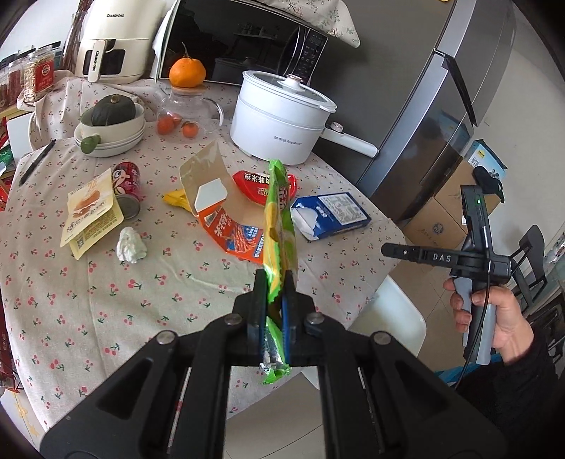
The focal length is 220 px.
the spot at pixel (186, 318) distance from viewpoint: 21.4 cm
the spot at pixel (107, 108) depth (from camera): 28.6 cm
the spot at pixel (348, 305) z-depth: 30.0 cm
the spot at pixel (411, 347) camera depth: 35.0 cm
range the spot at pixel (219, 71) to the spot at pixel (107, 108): 31.6 cm
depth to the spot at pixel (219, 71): 47.1 cm
